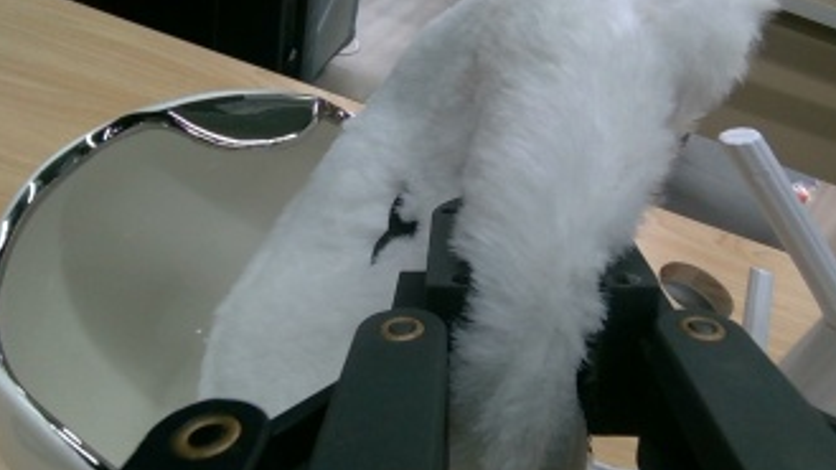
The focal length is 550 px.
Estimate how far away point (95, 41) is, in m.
0.386
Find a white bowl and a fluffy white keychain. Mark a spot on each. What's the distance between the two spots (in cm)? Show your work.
White bowl: pixel (174, 194), depth ≈ 16.4 cm
Fluffy white keychain: pixel (618, 67), depth ≈ 8.5 cm
Offset in the image plane ≈ 11.3 cm
Depth offset = 16.4 − 8.5 = 7.9 cm
Straight-line distance = √(offset in the image plane² + depth offset²) = √(11.3² + 7.9²) = 13.8 cm
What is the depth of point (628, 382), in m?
0.080
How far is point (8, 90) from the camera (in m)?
0.319
